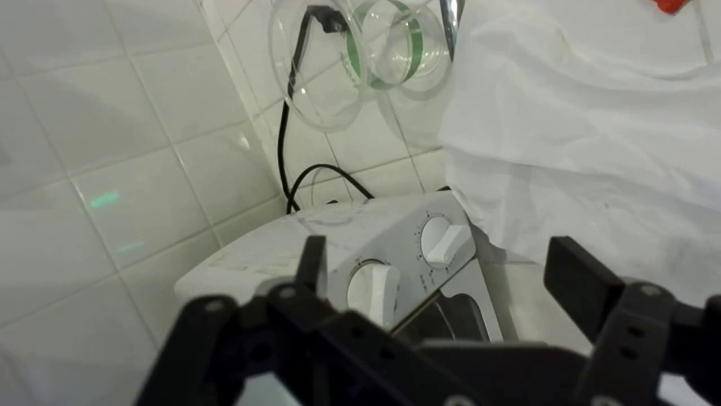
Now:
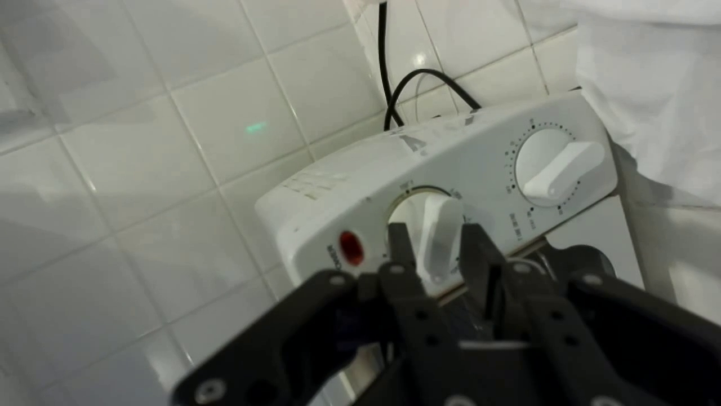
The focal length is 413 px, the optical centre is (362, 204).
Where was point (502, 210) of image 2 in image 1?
[415, 272]
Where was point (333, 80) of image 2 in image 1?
[234, 168]
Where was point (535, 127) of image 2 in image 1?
[429, 216]
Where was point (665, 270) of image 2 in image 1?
[506, 306]
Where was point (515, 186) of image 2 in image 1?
[421, 256]
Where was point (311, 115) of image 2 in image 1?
[214, 199]
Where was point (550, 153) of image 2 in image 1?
[439, 233]
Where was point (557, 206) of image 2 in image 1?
[445, 268]
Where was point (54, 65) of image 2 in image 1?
out of view
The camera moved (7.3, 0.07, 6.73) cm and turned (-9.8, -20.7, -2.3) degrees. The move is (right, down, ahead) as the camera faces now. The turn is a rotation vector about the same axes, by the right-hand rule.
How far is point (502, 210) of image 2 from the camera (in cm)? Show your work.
Same point in image 1: (415, 272)
Lens distortion: small
Without the rotation = (415, 272) rotated by (9.8, 20.7, 2.3) degrees = (578, 209)
Shift in x = 578 - 502 = 76 px
Pixels from centre = 578 - 362 = 216 px
Depth = (focal length * move right - pixels from centre * move ahead) / shift = (413 * 7.3 - 216 * 6.73) / 76 = (3014.9 - 1453.68) / 76 = 1561.22 / 76 = 20.5 cm
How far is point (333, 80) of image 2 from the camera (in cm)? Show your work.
Same point in image 1: (234, 168)
Lens distortion: small
Without the rotation = (234, 168) rotated by (9.8, 20.7, 2.3) degrees = (389, 95)
Shift in x = 389 - 333 = 56 px
Pixels from centre = 389 - 362 = 27 px
Depth = (focal length * move right - pixels from centre * move ahead) / shift = (413 * 7.3 - 27 * 6.73) / 56 = (3014.9 - 181.71) / 56 = 2833.19 / 56 = 50.6 cm
